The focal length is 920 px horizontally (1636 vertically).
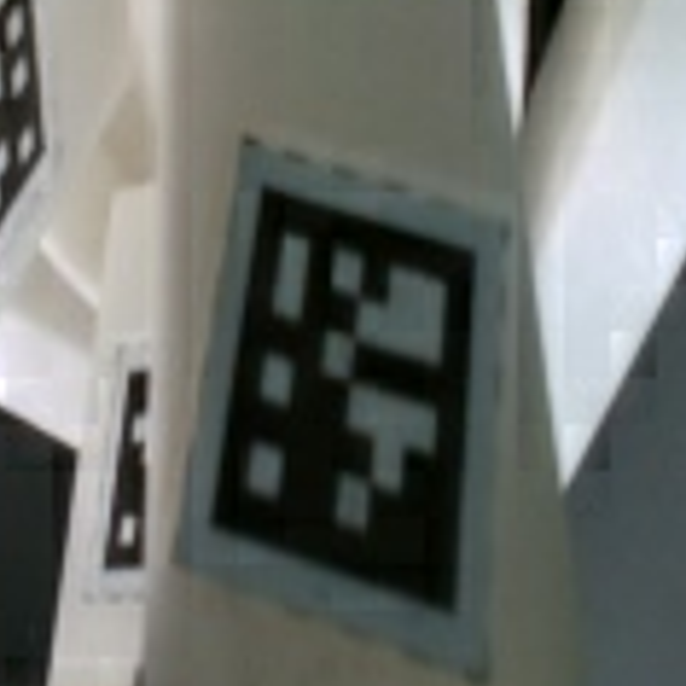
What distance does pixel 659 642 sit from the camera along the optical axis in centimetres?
25.3

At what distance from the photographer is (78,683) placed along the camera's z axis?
14.1 cm

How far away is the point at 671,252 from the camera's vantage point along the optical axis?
0.152 metres

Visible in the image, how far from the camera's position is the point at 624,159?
14.6 cm

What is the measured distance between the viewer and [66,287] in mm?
192

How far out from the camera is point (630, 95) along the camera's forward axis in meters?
0.141

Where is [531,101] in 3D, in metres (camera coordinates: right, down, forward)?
(0.035, -0.025, 0.171)

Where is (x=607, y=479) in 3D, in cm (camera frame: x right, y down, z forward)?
(6.4, 1.9, 22.8)

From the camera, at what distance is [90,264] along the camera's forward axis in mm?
185

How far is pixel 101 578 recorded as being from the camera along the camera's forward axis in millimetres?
148

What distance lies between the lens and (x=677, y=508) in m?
0.229

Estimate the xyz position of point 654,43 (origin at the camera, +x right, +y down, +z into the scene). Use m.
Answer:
(0.045, -0.025, 0.136)
